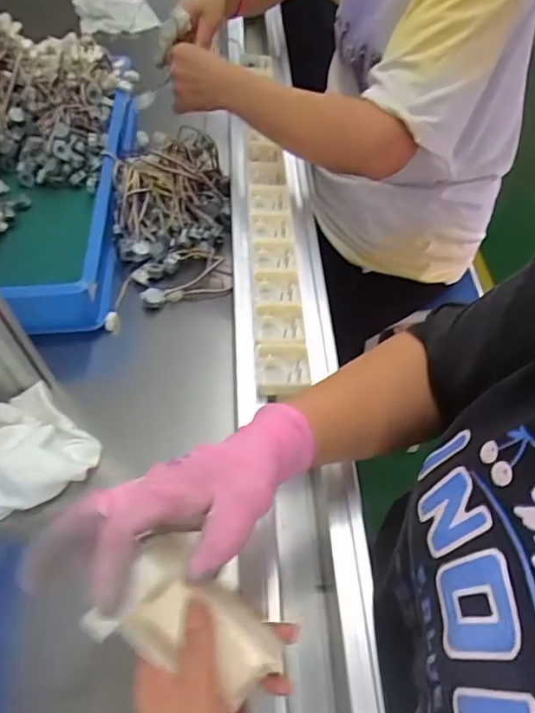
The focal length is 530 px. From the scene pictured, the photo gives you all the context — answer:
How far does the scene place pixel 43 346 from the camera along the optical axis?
736mm

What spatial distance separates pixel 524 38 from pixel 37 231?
0.764m

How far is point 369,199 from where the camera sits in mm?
813

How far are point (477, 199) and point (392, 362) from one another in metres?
0.563

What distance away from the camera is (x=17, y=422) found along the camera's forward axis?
62.9cm

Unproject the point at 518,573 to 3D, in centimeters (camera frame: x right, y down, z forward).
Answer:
(11.8, 10.2, 24.2)

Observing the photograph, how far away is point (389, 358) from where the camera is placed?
0.406 metres

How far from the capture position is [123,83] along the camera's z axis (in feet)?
3.095

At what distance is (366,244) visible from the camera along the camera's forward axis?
2.797 feet

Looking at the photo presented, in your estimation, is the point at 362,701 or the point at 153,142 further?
the point at 153,142

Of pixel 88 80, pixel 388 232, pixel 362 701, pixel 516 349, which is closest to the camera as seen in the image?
pixel 516 349

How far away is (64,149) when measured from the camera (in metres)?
0.903

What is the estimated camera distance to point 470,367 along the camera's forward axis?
1.087ft

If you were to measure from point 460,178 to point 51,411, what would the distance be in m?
0.676

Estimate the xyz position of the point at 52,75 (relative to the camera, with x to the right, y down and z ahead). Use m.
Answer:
(-0.371, -0.485, 0.935)

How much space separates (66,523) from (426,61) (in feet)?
1.879

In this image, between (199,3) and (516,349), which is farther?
(199,3)

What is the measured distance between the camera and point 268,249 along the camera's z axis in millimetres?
624

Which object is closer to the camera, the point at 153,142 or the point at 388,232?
the point at 388,232

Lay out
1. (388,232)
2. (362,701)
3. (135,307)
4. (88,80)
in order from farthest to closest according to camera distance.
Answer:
(88,80), (388,232), (135,307), (362,701)

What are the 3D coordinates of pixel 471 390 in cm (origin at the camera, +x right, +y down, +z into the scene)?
(12.8, 2.1, 32.7)

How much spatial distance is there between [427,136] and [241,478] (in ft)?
1.538

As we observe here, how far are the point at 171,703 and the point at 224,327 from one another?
0.575 m
